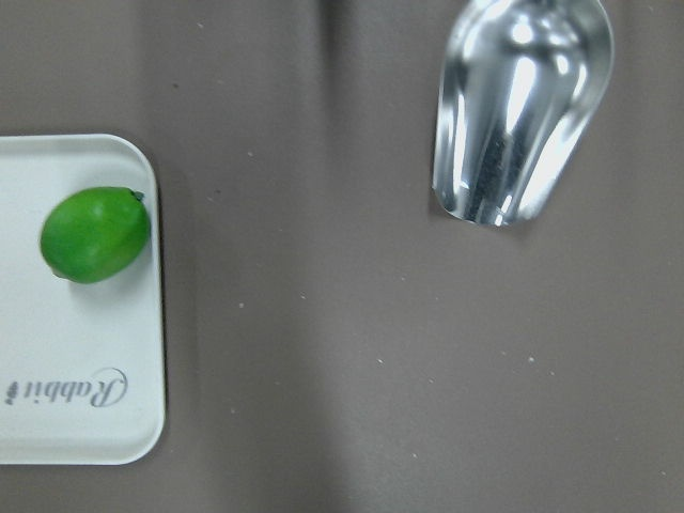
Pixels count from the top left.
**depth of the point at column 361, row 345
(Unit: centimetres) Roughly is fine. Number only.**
34

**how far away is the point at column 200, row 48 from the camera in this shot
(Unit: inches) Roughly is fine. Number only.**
13

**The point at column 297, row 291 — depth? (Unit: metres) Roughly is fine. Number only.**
0.34

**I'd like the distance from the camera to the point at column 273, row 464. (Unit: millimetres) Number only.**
347

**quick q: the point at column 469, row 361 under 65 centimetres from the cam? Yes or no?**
Yes

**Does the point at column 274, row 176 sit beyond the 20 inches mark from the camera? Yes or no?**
No

